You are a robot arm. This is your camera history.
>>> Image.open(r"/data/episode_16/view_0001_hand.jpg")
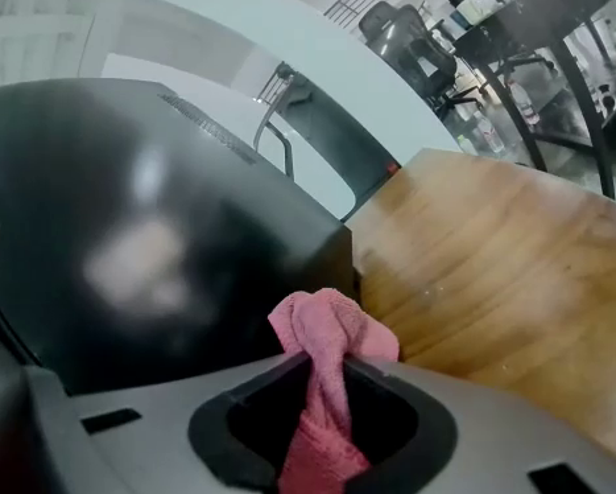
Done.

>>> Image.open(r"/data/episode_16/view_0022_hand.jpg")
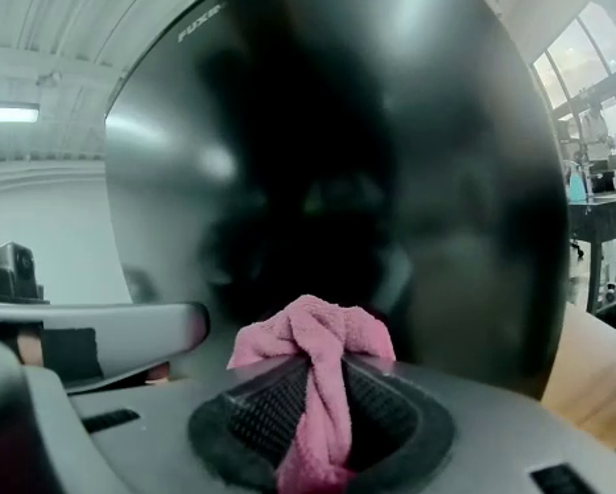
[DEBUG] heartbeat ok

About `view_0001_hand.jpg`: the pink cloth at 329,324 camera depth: 9.8 cm.
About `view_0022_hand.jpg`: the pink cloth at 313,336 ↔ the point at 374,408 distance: 4.8 cm.
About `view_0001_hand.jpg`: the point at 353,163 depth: 113.3 cm.
